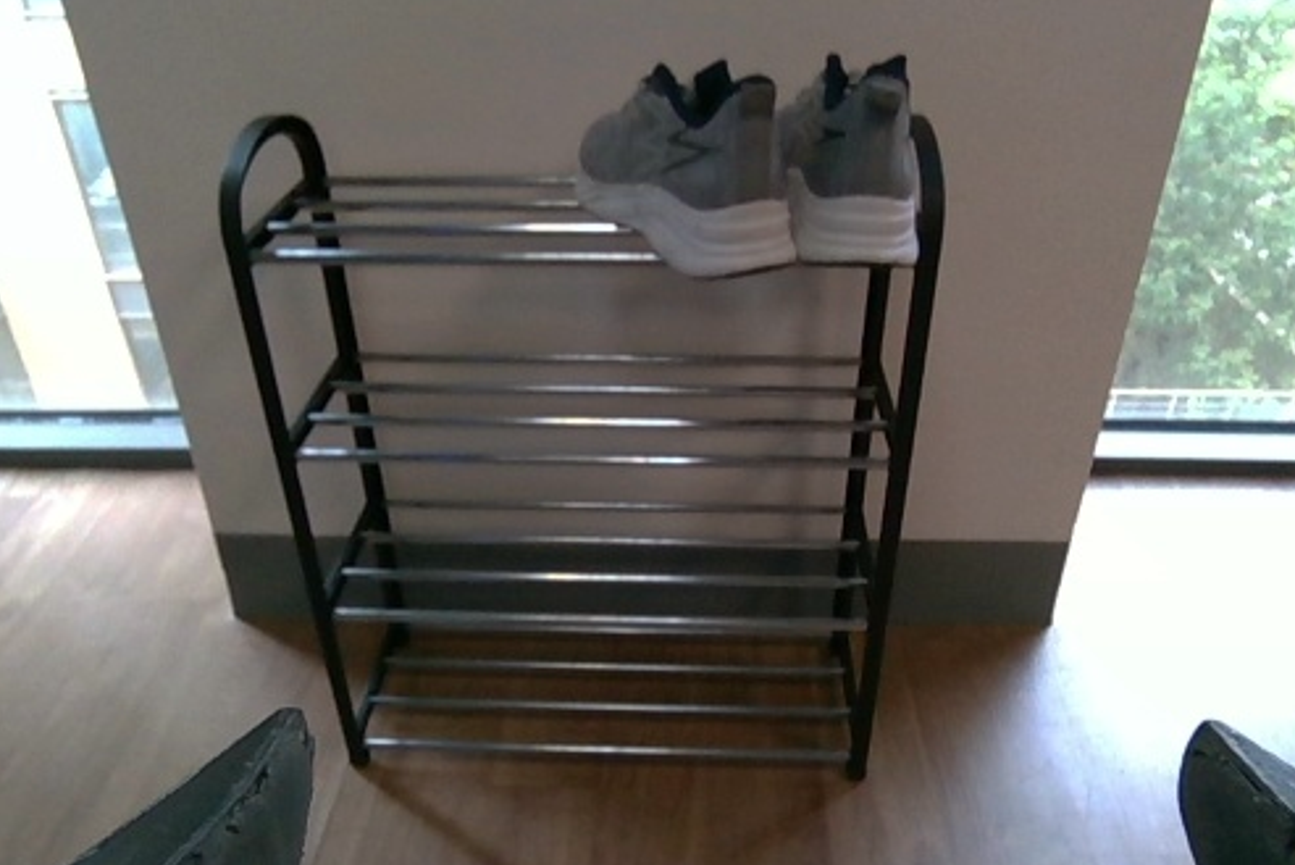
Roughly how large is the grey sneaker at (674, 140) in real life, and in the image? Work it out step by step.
Real size ~ 12.9 cm
Opposite edges: (665, 66), (692, 274)
Size in pixels = sqrt((692 - 665)**2 + (274 - 66)**2) = 210 px
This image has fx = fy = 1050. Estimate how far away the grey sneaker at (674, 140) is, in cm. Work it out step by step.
Depth = focal length * real size / size in pixels = 1050 * 12.9 / 210 = 64.5 cm
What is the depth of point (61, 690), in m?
1.085
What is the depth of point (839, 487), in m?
1.101
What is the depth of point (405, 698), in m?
1.018
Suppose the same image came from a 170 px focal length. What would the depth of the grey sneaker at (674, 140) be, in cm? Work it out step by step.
Depth = focal length * real size / size in pixels = 170 * 12.9 / 210 = 10.4 cm
